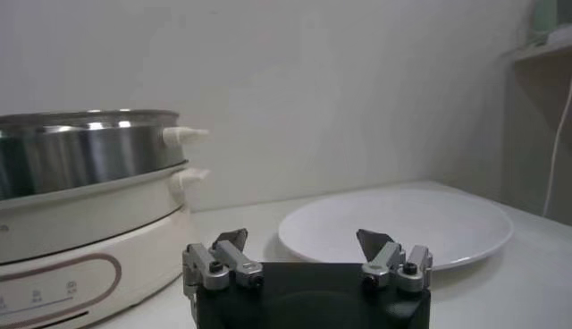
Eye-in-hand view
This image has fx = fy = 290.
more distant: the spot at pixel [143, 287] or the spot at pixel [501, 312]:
The spot at pixel [143, 287]
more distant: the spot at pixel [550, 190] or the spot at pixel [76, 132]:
The spot at pixel [550, 190]
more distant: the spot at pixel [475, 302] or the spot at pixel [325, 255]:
The spot at pixel [325, 255]
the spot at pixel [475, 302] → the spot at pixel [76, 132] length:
41.3 cm
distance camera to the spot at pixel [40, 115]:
27.0 cm
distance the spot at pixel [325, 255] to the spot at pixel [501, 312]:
18.6 cm
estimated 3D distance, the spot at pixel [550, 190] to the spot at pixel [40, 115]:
102.0 cm
